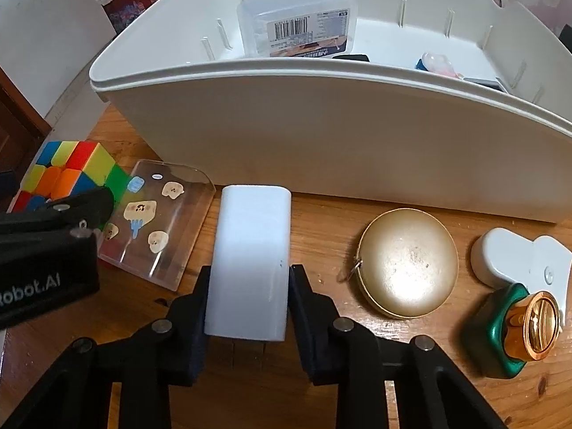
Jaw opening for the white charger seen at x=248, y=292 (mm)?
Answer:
The width of the white charger seen at x=248, y=292 is 26 millimetres.
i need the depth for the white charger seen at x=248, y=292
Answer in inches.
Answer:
From where the picture was taken, the white charger seen at x=248, y=292 is about 3.4 inches away.
